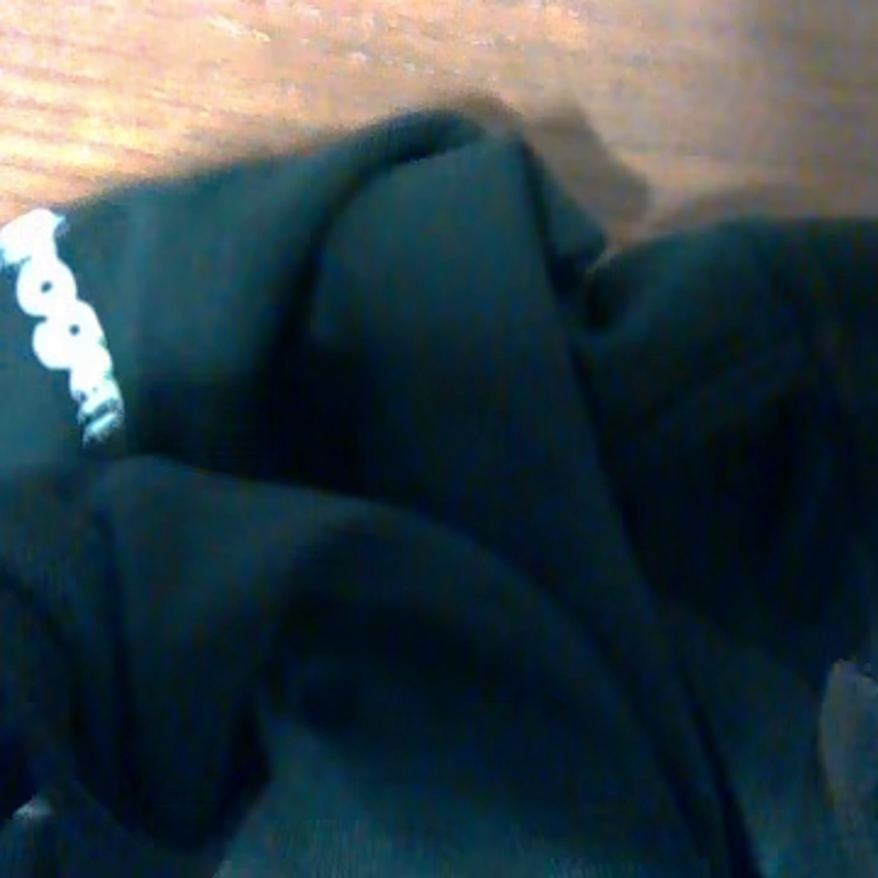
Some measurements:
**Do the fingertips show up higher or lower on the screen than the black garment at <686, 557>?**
The fingertips are lower in the photo.

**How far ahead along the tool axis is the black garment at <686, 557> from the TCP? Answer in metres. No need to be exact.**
0.05 m from the fingertips.

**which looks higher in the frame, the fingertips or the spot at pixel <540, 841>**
In the frame, the fingertips appear higher than the spot at pixel <540, 841>.

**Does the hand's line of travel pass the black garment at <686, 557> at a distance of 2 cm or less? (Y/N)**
N

